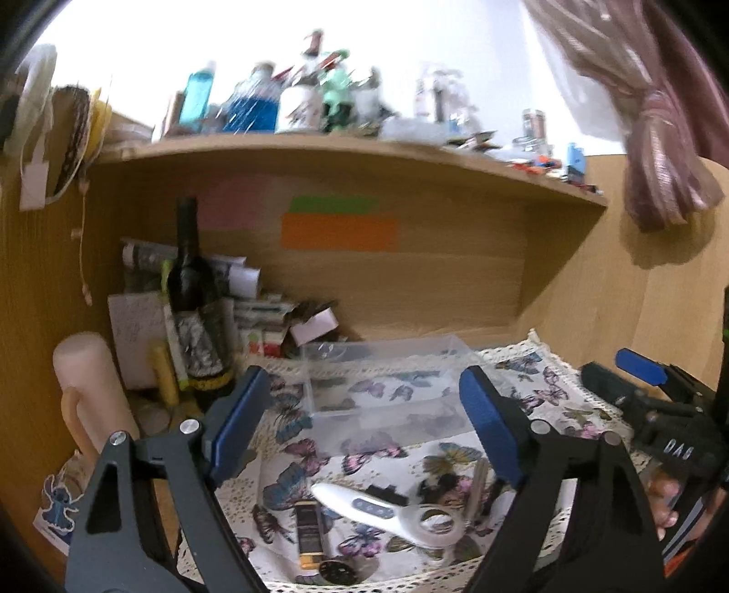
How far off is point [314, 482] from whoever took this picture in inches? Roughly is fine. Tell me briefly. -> Around 10 inches.
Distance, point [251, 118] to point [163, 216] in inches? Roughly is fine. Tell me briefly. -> Looks like 12 inches.
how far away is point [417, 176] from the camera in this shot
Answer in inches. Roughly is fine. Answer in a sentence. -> It's roughly 16 inches from the lens.
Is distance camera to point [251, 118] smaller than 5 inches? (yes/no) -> No.
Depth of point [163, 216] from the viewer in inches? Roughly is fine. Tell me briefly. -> Around 16 inches.
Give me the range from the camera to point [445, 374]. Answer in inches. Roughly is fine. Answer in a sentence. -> The depth is 19 inches.
